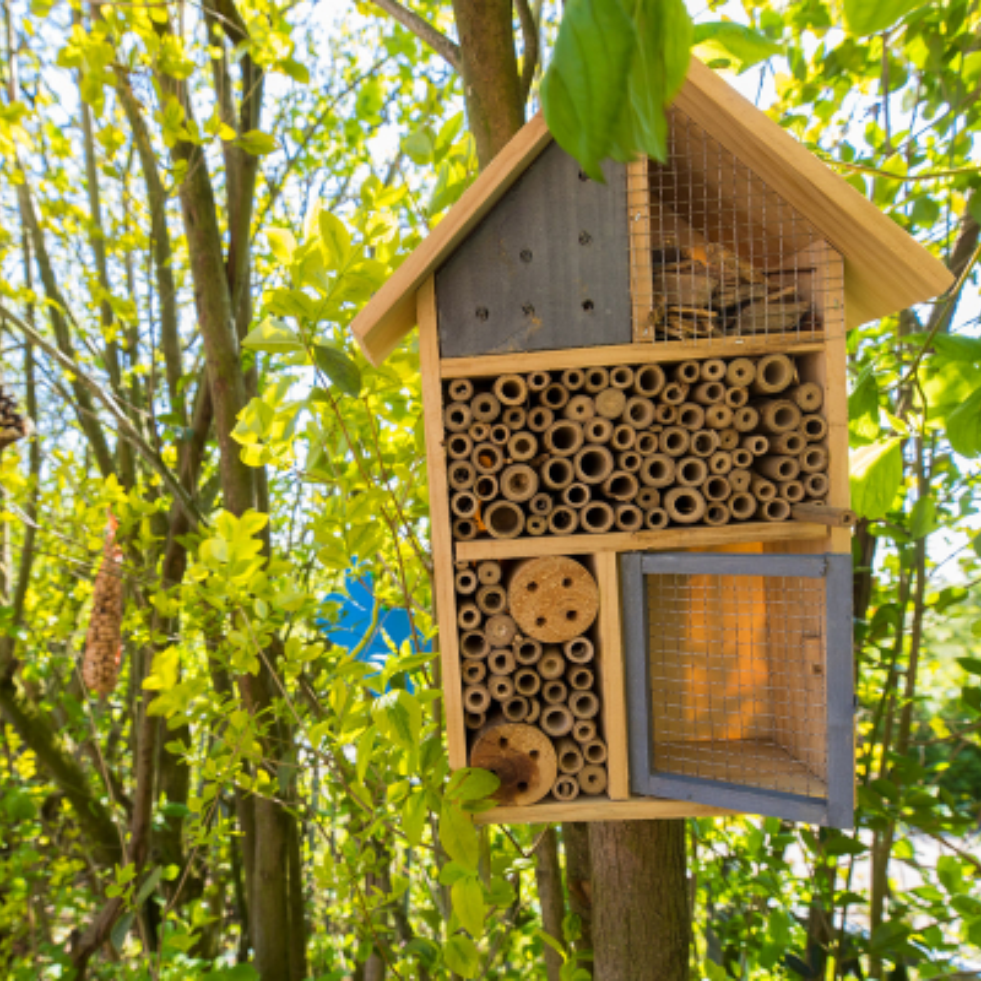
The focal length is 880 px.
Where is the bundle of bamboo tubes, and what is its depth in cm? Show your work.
Position in the image: (633, 447)
Opposite edges: (447, 457), (825, 437)
Apparent size = sqrt((825 - 447)**2 + (457 - 437)**2) = 379 px
Actual size ~ 20.3 cm
Depth = focal length * actual size / apparent size = 880 * 20.3 / 379 = 47.1 cm
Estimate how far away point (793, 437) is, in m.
0.466
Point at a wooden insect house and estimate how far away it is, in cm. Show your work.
Position in the image: (648, 467)
Opposite edges: (641, 813), (692, 69)
Apparent size = sqrt((692 - 641)**2 + (813 - 69)**2) = 746 px
Actual size ~ 40.2 cm
Depth = focal length * actual size / apparent size = 880 * 40.2 / 746 = 47.4 cm
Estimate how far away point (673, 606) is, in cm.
56.2
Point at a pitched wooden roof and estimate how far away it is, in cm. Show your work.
Position in the image: (744, 138)
Opposite edges: (396, 271), (901, 226)
Apparent size = sqrt((901 - 396)**2 + (271 - 226)**2) = 507 px
Actual size ~ 25.9 cm
Depth = focal length * actual size / apparent size = 880 * 25.9 / 507 = 45.0 cm
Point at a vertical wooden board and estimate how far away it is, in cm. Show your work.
Position in the image: (437, 526)
Opposite edges: (427, 280), (457, 766)
Apparent size = sqrt((457 - 427)**2 + (766 - 280)**2) = 487 px
Actual size ~ 26.2 cm
Depth = focal length * actual size / apparent size = 880 * 26.2 / 487 = 47.3 cm
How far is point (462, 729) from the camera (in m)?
0.475
